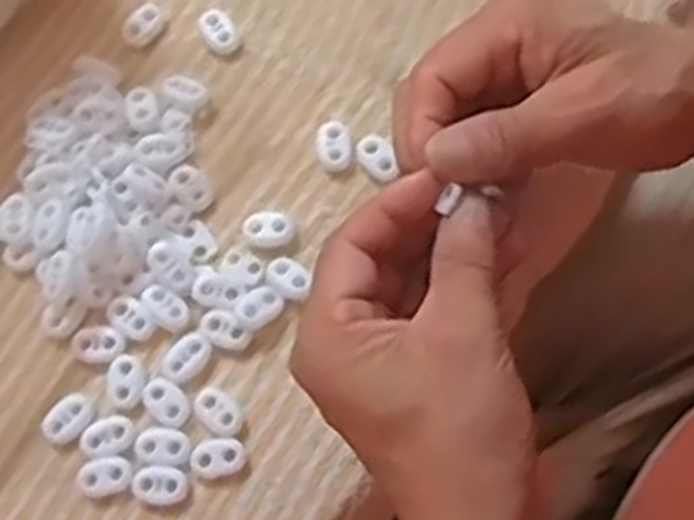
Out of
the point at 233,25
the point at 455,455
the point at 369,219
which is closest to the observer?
the point at 455,455

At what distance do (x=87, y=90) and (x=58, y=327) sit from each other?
10.8 cm

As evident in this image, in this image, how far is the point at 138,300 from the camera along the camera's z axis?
0.44 metres

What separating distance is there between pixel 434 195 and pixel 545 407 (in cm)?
19.4

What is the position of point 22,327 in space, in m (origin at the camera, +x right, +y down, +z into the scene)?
(-0.138, 0.029, 0.448)

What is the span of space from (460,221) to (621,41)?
0.290 feet

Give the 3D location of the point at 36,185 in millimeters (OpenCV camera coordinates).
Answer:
(-132, -32, 450)

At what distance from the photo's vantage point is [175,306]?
17.12 inches

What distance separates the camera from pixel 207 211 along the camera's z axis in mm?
450

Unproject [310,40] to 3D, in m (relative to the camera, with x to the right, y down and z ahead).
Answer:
(-0.017, -0.101, 0.474)

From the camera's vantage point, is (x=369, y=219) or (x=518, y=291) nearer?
(x=369, y=219)

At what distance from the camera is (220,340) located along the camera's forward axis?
1.410 ft

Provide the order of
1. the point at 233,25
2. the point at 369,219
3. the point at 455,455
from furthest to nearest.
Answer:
the point at 233,25, the point at 369,219, the point at 455,455

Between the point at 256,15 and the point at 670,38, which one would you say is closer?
the point at 670,38

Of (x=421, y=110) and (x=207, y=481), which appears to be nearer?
(x=421, y=110)

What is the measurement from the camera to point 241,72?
1.537 feet

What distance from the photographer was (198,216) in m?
0.45

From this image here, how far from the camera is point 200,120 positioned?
1.519 feet

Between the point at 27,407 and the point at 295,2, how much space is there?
0.22 m

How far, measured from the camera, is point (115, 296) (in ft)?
1.45

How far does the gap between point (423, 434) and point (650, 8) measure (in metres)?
0.25

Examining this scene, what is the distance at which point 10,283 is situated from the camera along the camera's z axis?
0.45 m

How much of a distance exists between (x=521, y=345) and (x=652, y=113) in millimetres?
181
